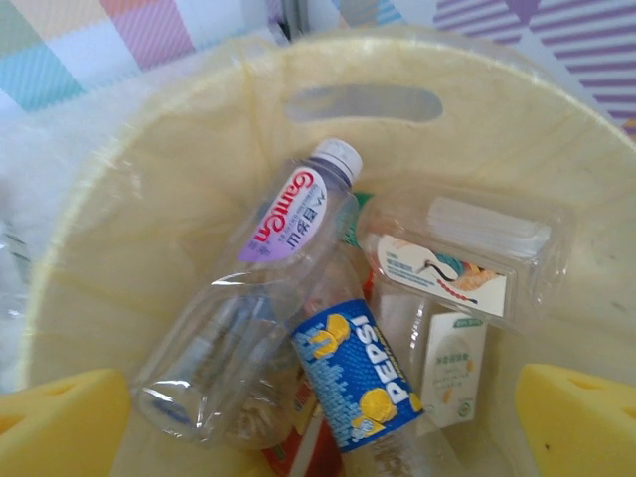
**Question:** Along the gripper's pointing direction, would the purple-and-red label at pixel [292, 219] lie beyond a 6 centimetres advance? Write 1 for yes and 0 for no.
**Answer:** 1

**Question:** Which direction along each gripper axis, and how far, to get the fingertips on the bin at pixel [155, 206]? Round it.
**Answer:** Shift 8 centimetres to the left, 0 centimetres up and 12 centimetres forward.

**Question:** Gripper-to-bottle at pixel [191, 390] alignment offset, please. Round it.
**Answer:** Correction is 6 centimetres to the left and 8 centimetres down.

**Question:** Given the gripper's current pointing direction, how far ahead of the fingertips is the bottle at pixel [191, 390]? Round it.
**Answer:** Approx. 7 centimetres.

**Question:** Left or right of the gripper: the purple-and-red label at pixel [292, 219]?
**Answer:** I'd say left.

